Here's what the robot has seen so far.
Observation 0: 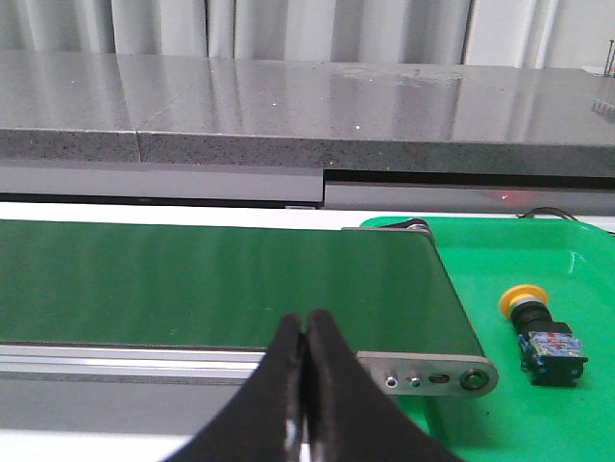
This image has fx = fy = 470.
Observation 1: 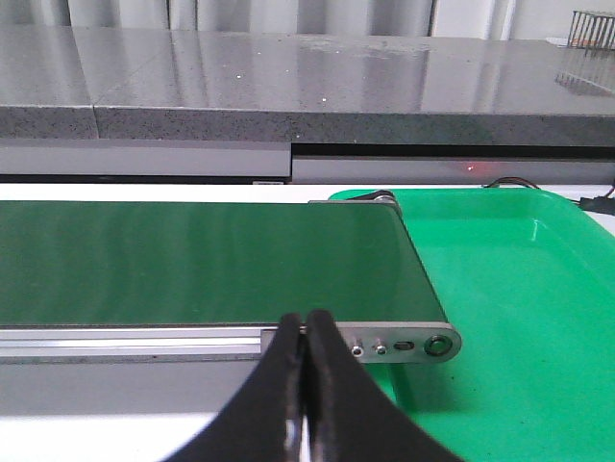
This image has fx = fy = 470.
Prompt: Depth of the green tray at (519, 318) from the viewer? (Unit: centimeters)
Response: I'd say 38 cm.

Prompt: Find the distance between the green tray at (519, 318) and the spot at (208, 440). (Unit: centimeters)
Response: They're about 37 cm apart.

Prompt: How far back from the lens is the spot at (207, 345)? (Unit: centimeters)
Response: Looks like 26 cm.

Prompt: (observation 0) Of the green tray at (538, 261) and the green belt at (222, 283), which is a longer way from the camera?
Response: The green tray is the more distant one.

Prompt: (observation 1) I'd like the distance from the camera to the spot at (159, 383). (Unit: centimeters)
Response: Somewhere near 31 cm.

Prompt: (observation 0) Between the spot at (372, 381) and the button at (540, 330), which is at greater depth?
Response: The button at (540, 330) is the farther one.

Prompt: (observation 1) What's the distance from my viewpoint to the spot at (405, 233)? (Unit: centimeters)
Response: Around 36 cm.

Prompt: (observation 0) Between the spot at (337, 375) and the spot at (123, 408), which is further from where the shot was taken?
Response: Farther: the spot at (123, 408)

